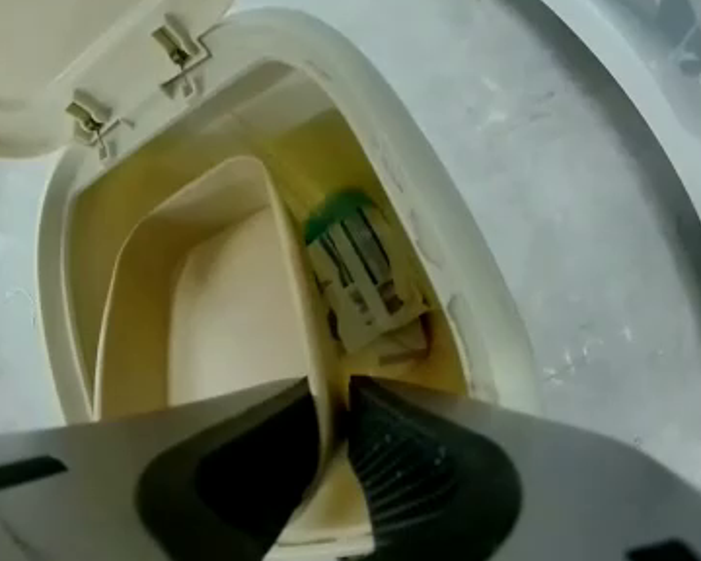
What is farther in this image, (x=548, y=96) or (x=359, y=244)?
(x=548, y=96)

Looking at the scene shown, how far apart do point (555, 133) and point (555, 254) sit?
22.3 cm

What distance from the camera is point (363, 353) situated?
1.239 feet

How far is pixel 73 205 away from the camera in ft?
0.439

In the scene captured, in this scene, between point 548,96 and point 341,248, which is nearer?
point 341,248

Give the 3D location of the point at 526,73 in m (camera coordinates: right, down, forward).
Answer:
(0.359, -0.392, 0.446)

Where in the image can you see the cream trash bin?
(491,308)

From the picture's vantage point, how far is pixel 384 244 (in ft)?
1.157

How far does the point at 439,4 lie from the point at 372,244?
611 millimetres

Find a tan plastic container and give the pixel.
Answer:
(199, 308)

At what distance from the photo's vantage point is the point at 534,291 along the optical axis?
0.450 m

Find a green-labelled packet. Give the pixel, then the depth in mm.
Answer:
(365, 275), 360 mm

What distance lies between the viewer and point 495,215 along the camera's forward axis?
0.465 m

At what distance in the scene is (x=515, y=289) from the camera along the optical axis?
0.457 m

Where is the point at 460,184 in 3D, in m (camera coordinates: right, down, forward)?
(0.194, -0.163, 0.477)

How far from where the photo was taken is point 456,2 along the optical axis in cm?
47.0

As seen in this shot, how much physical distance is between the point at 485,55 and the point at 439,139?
0.226m

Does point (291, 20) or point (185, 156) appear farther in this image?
point (185, 156)

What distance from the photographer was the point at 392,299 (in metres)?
0.355

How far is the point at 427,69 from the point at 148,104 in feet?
1.837
